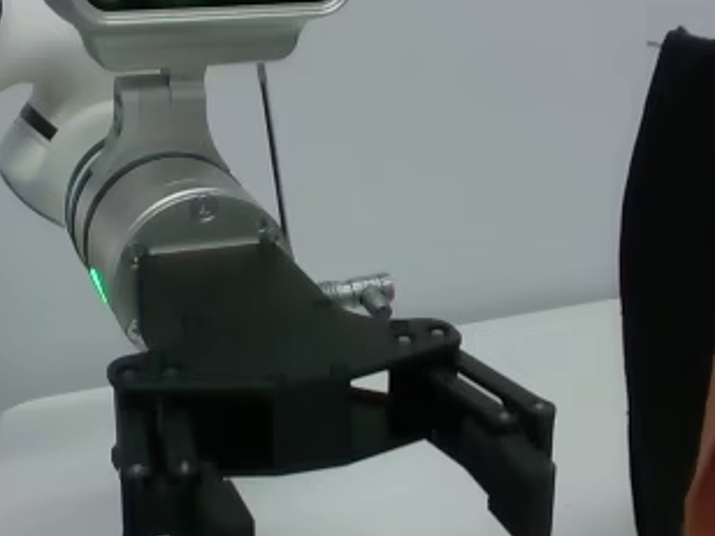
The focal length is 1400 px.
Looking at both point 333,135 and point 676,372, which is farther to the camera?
point 333,135

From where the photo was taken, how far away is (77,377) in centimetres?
87.0

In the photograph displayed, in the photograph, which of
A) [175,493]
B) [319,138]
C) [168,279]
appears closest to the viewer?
[175,493]

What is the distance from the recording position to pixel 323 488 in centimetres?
64.4

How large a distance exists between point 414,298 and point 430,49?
15.7 centimetres

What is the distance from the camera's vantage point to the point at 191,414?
0.39 meters

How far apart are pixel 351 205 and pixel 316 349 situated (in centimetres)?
48.1

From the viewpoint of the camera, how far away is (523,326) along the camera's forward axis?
2.855 feet

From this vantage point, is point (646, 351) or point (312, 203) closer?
point (646, 351)

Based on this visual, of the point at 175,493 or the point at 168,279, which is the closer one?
the point at 175,493

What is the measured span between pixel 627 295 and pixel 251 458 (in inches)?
4.43

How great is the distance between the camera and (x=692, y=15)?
0.90m

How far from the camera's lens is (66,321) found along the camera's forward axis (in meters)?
0.86

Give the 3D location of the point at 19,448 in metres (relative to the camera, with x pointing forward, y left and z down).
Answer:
(0.754, 0.183, 0.098)

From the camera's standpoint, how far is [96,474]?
0.70 meters

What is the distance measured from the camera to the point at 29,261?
851 mm

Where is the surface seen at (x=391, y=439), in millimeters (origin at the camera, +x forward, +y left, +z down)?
(416, -10, 51)

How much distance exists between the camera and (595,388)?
2.422 ft

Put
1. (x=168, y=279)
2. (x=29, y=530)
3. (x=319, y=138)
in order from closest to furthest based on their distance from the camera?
1. (x=168, y=279)
2. (x=29, y=530)
3. (x=319, y=138)

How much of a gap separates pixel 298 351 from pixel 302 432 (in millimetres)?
25

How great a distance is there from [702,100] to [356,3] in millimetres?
550

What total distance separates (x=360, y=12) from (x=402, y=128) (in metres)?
0.08

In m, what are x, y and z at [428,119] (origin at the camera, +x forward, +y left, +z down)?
(0.877, -0.044, -0.093)
